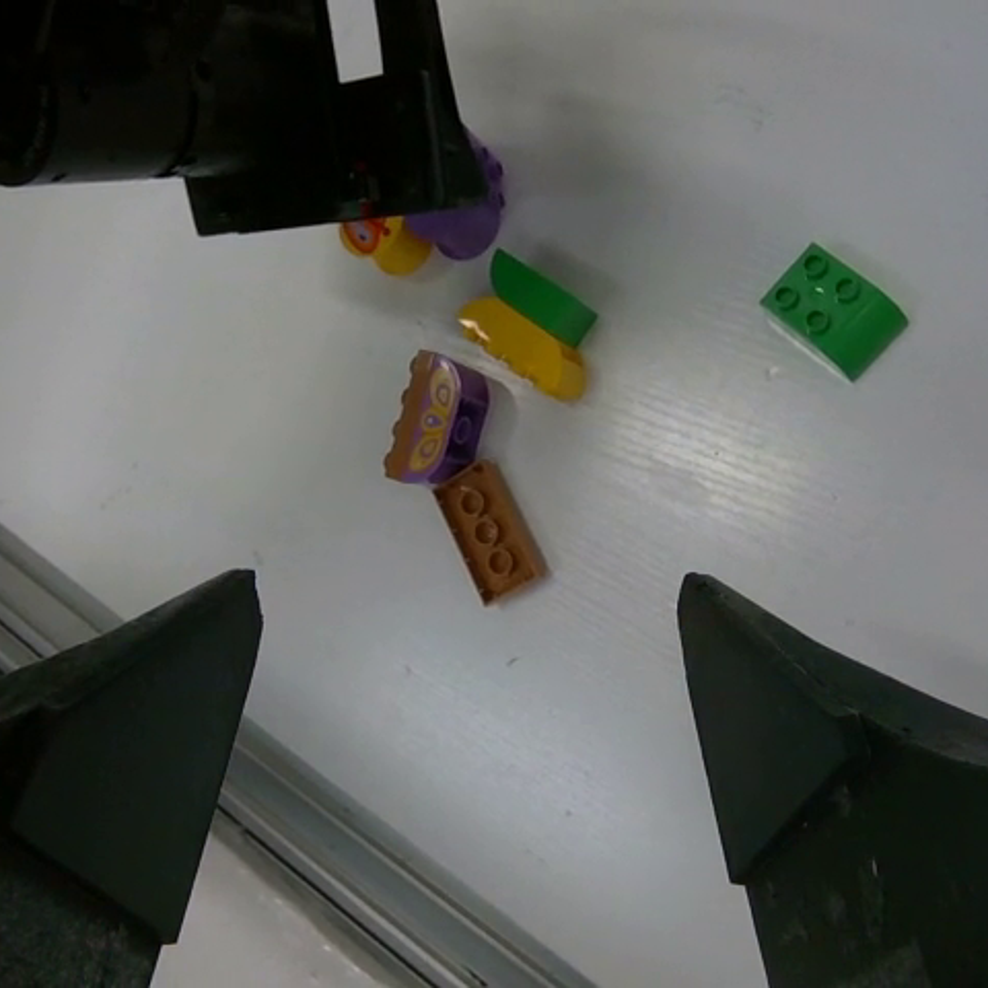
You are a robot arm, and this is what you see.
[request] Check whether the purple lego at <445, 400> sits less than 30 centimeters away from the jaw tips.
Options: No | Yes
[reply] Yes
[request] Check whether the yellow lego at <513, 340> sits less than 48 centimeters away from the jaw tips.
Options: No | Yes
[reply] Yes
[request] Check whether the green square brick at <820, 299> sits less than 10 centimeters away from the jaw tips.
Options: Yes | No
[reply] No
